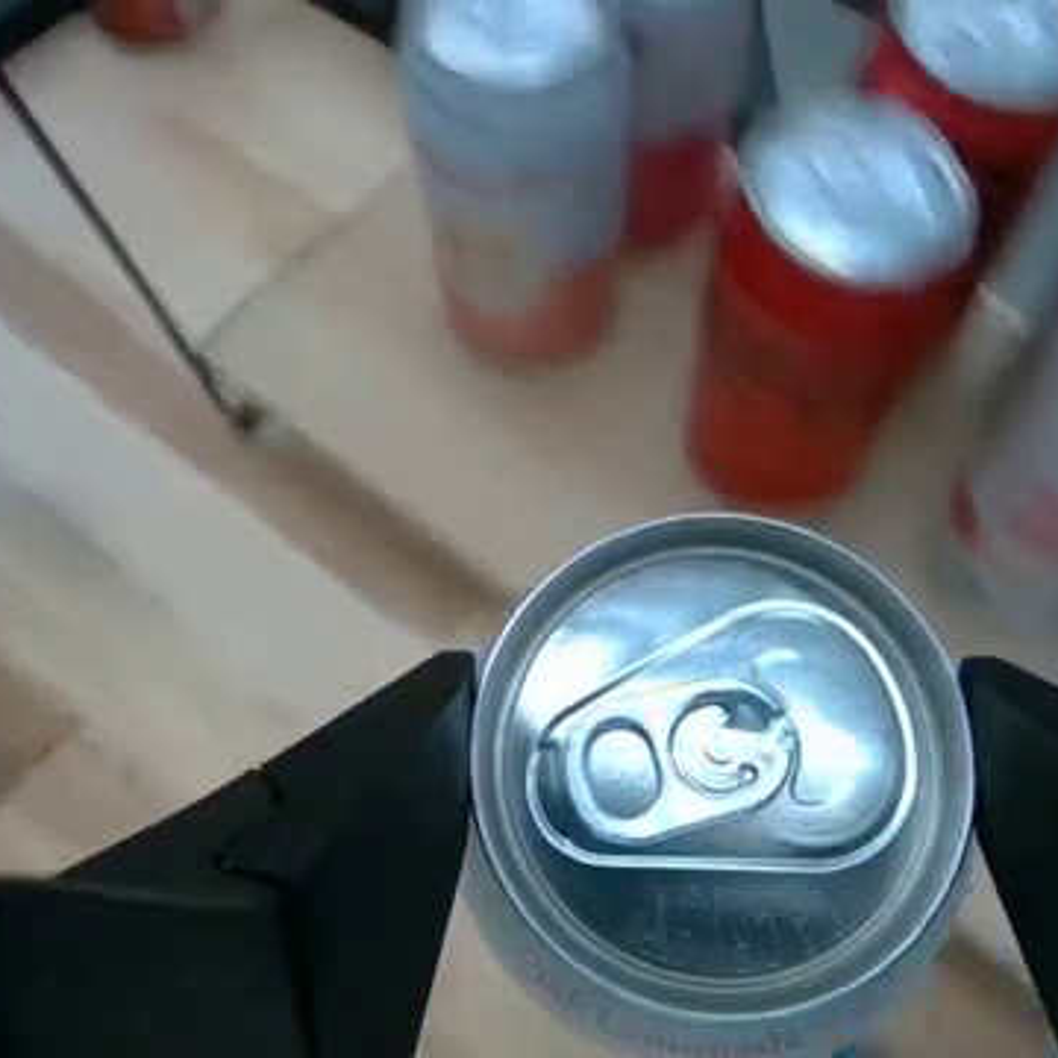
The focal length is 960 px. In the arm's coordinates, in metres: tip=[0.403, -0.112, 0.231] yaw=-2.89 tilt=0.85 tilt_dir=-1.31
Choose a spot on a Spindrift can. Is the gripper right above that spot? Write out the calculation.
Spindrift can: pixel (512, 63)
Going straight down, the gripper lands at: (722, 697)
Error right in the image: about -0.042 m
Error up in the image: about 0.187 m
Image right, in the arm's axes = (cos(yaw), sin(yaw)) = (cos(-2.89), sin(-2.89)) = (-0.969, -0.249)
Image up, in the arm's axes = (-sin(yaw), cos(yaw)) = (0.249, -0.969)
Move = error right * image right + error up * image up = -0.042 * (-0.969, -0.249) + 0.187 * (0.249, -0.969) = (0.087, -0.171) m
Goal = tip + move = (0.403, -0.112) + (0.087, -0.171) = (0.490, -0.283) m
Length of the move = sqrt(0.087^2 + (-0.171)^2) = 0.192 m
Lined up (within 0.02 m)? 0.192 >= 0.02, so no
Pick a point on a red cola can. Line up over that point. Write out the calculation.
Red cola can: pixel (988, 60)
Going straight down, the gripper lands at: (722, 697)
Error right in the image: about 0.082 m
Error up in the image: about 0.190 m
Image right, in the arm's axes = (cos(yaw), sin(yaw)) = (cos(-2.89), sin(-2.89)) = (-0.969, -0.249)
Image up, in the arm's axes = (-sin(yaw), cos(yaw)) = (0.249, -0.969)
Move = error right * image right + error up * image up = 0.082 * (-0.969, -0.249) + 0.190 * (0.249, -0.969) = (-0.032, -0.205) m
Goal = tip + move = (0.403, -0.112) + (-0.032, -0.205) = (0.371, -0.317) m
Length of the move = sqrt((-0.032)^2 + (-0.205)^2) = 0.207 m
Lined up before the move (within 0.02 m)? 0.207 >= 0.02, so no
